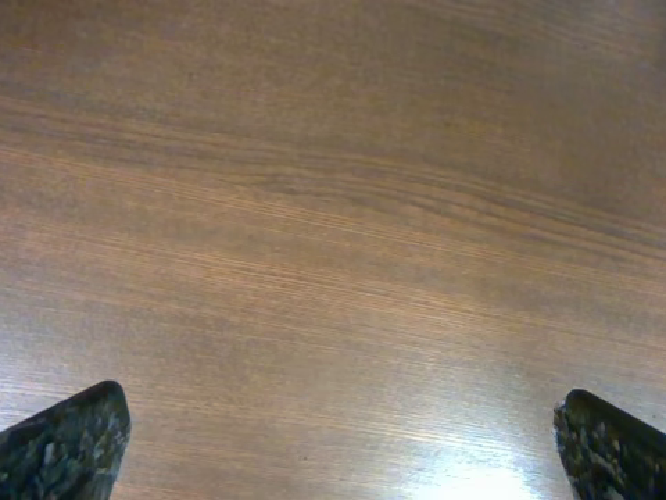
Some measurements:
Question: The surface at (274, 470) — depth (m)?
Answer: 0.333 m

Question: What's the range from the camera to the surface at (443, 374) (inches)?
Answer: 13.7 in

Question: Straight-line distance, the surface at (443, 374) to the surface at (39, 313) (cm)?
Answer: 29.8 cm

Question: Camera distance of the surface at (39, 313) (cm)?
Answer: 32.4 cm

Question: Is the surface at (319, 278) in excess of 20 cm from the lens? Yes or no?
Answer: yes

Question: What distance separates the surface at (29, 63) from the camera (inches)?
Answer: 13.2 in

